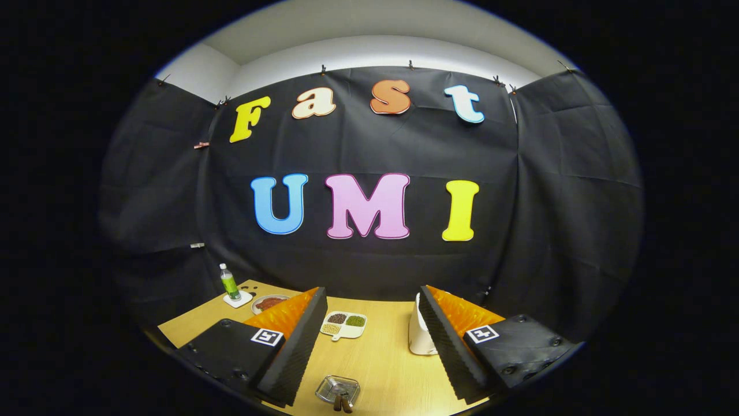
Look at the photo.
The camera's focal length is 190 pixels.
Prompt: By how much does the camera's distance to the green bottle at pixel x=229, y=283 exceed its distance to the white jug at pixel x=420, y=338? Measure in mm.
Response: 242

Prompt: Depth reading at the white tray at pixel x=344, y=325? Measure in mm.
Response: 552

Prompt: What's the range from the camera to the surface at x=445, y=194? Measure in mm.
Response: 748

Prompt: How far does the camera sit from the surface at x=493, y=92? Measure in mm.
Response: 637

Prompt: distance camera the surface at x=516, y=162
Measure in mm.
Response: 701

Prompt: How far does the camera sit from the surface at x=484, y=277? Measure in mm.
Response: 804

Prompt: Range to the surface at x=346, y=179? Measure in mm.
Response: 762

